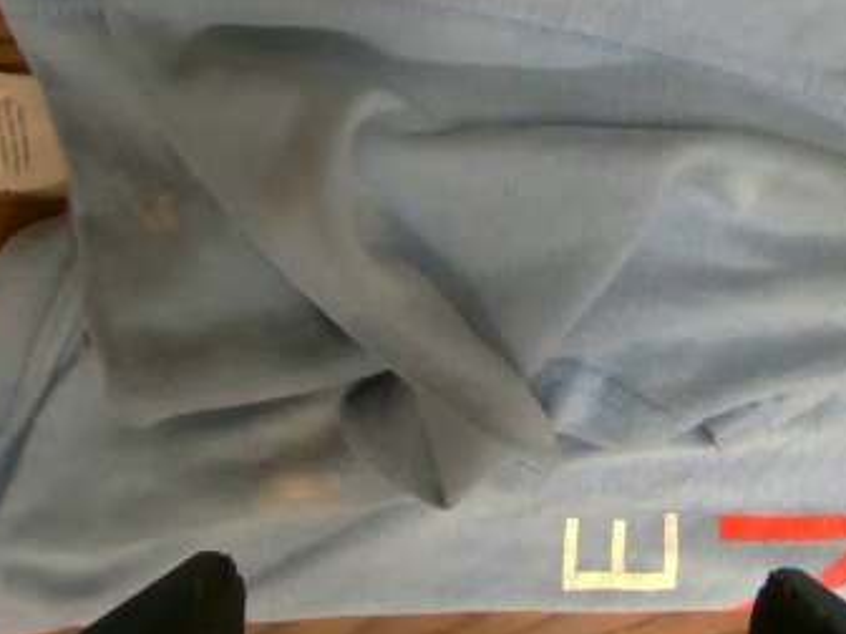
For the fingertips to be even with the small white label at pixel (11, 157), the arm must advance 10.6 cm.
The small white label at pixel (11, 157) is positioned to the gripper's left.
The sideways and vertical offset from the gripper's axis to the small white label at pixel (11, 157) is 10.9 cm left and 2.3 cm up.
